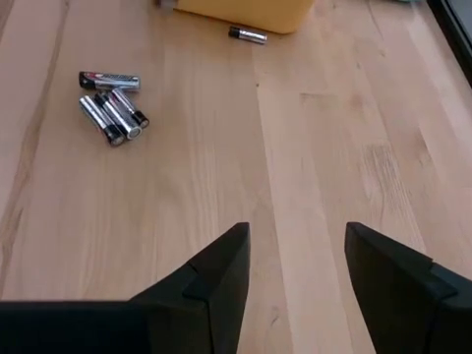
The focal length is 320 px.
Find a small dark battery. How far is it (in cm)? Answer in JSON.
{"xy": [122, 101], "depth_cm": 27.4}
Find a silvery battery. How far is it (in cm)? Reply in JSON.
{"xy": [93, 80], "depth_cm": 27.8}
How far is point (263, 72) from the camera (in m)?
0.347
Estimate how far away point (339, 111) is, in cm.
34.8
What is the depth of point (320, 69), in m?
0.372
